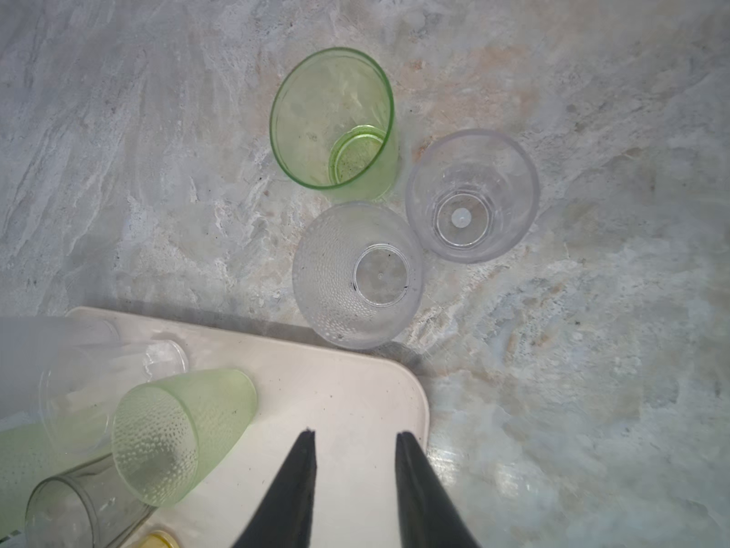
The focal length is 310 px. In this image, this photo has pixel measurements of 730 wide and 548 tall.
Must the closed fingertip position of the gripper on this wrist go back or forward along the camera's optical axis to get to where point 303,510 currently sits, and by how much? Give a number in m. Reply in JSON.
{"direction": "back", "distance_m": 0.023}

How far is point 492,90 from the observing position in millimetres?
223

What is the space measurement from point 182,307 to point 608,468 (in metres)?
0.355

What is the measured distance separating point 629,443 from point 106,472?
37.4cm

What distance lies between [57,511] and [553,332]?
386 millimetres

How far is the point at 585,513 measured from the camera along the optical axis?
20.4 cm

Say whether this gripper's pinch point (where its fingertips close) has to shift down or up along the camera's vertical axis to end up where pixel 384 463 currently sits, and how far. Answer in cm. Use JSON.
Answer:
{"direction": "down", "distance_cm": 8.5}

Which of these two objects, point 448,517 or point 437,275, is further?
point 437,275

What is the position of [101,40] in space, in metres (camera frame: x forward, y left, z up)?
(0.323, 0.286, 0.238)

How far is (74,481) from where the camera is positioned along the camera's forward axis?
21.7 centimetres

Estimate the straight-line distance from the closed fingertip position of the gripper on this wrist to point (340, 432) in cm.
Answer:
16.6

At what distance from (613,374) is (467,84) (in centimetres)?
21.1

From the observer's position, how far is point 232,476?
271mm

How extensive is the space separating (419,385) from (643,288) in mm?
154

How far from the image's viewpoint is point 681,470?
19.2 centimetres

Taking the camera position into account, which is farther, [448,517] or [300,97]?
[300,97]

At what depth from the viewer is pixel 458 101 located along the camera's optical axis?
229mm

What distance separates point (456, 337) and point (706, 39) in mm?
228

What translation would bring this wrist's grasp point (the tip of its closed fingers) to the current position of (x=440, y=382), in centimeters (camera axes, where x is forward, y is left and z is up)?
(13.5, -5.9, -2.5)

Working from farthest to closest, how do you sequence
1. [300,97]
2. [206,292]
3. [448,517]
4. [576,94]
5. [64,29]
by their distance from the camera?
1. [64,29]
2. [206,292]
3. [576,94]
4. [300,97]
5. [448,517]

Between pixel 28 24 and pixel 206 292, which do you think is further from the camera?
pixel 28 24

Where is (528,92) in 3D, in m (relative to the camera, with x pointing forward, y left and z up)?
(0.217, -0.114, 0.119)

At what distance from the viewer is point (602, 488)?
202mm

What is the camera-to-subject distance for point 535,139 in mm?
216

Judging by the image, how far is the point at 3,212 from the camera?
1.191 ft

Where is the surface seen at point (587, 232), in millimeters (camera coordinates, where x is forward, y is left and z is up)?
(206, -147, 26)

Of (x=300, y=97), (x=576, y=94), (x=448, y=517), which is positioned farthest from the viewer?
(x=576, y=94)
